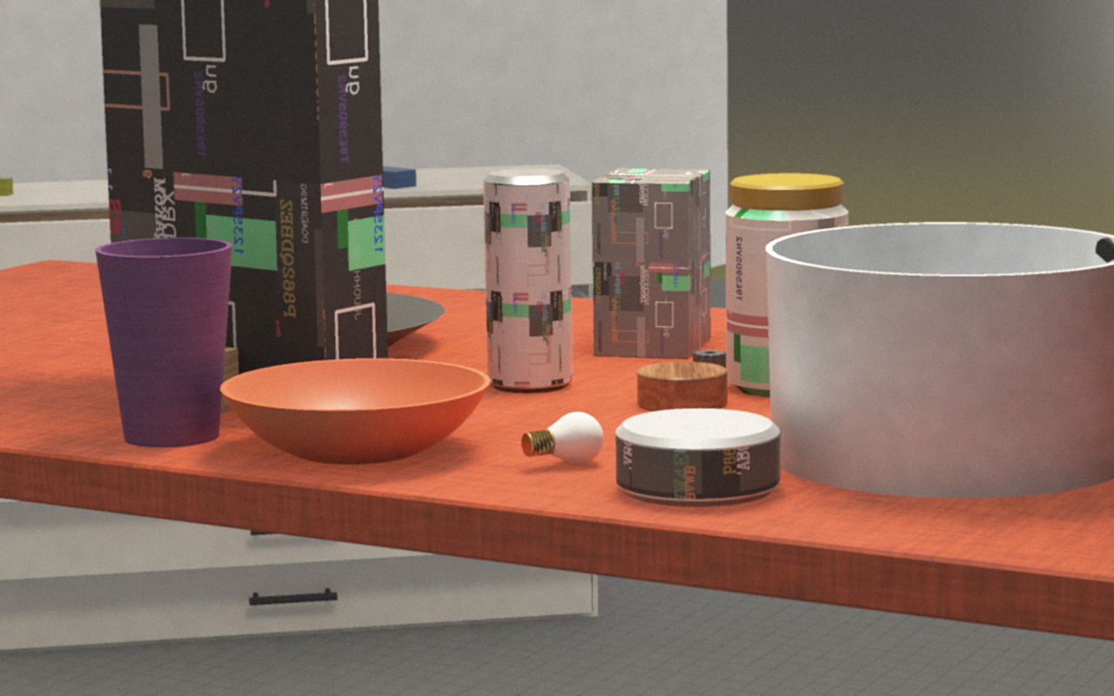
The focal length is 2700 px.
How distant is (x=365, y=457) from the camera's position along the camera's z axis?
1.460m

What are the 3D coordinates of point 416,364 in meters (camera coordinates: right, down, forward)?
(-0.081, 0.010, 1.563)

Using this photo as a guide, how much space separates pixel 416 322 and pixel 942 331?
55.6 cm

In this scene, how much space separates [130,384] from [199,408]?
0.041 m

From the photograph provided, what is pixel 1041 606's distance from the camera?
1239 mm

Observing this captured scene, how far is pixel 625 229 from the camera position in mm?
1761

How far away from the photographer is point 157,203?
165.1 centimetres

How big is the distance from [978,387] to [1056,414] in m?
0.046

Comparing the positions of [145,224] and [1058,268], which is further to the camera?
[145,224]

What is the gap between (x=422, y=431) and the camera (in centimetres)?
145.4

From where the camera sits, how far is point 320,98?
155.8cm

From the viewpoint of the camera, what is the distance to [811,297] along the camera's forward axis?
1396mm

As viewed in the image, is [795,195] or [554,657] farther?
[554,657]

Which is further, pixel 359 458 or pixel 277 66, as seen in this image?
pixel 277 66

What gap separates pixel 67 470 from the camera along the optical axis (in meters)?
1.508

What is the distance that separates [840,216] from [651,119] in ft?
15.831

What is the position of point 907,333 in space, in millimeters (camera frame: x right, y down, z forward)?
(177, -7, 1364)
